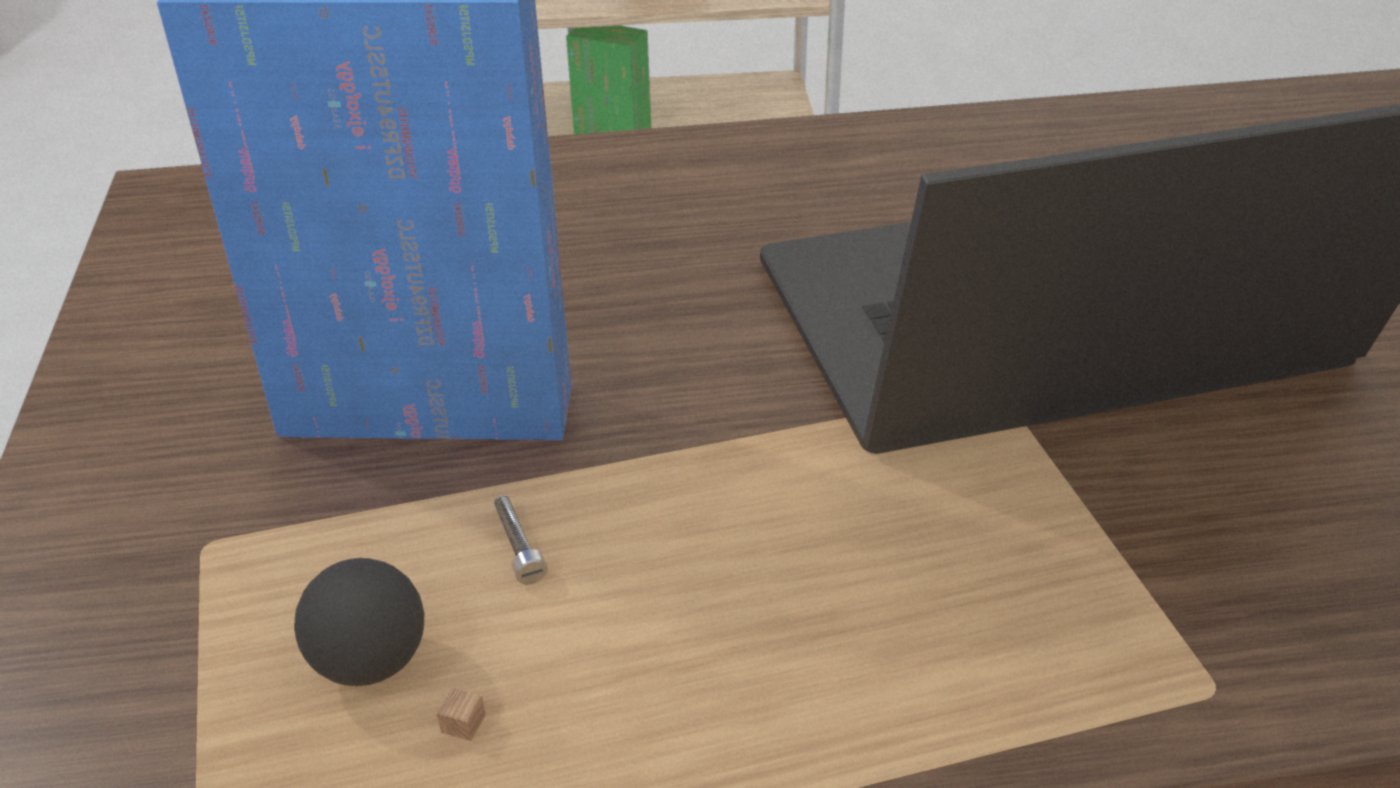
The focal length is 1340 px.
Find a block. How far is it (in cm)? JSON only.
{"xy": [461, 714], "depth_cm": 67.7}
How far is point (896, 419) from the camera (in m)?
0.829
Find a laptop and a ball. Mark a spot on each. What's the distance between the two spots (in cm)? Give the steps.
Laptop: at (1105, 279), depth ≈ 77.3 cm
Ball: at (359, 622), depth ≈ 67.3 cm
Gap across the image ≈ 44.4 cm
Depth gap = 77.3 − 67.3 = 10.0 cm
Total distance = √(gap across the image² + depth gap²) = √(44.4² + 10.0²) = 45.5 cm
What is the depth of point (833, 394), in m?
0.898
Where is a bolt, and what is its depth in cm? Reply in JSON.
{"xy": [526, 557], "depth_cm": 76.1}
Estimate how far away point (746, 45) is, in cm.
278.2
